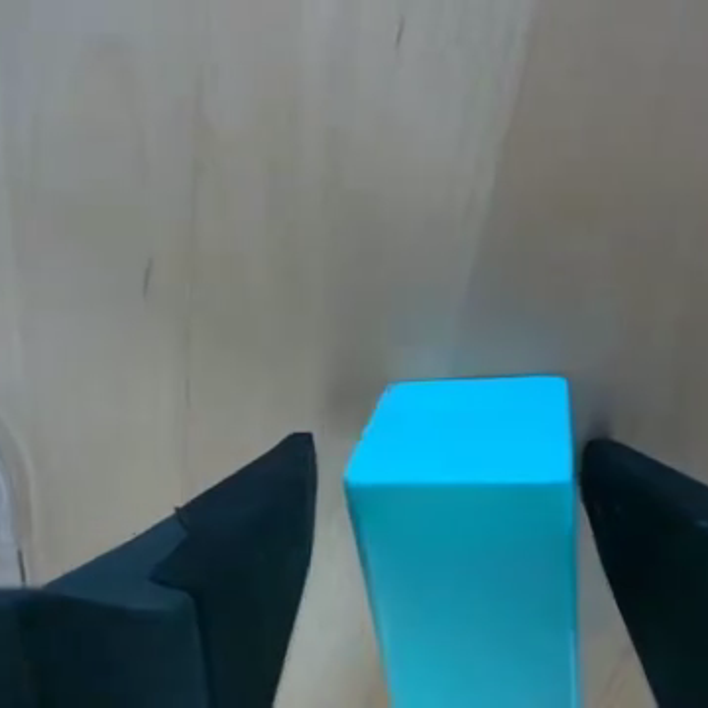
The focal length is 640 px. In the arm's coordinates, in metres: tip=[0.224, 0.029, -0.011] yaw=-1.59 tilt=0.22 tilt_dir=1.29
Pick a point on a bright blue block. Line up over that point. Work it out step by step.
Bright blue block: pixel (461, 531)
Where the gripper would land: (451, 471)
Offset right in the image: about 0.005 m
Offset up in the image: about 0.006 m, ignoring height (the point only appears below the landing spot because of the viewpoint)
Image right, in the arm's axes = (cos(yaw), sin(yaw)) = (cos(-1.59), sin(-1.59)) = (-0.019, -1.000)
Image up, in the arm's axes = (-sin(yaw), cos(yaw)) = (1.000, -0.019)
Move = offset right * image right + offset up * image up = 0.005 * (-0.019, -1.000) + 0.006 * (1.000, -0.019) = (0.006, -0.005) m
Goal = tip + move = (0.224, 0.029) + (0.006, -0.005) = (0.230, 0.024) m
Length of the move = sqrt(0.006^2 + (-0.005)^2) = 0.008 m
Lined up before moving (within 0.02 m)? 0.008 < 0.02, so yes
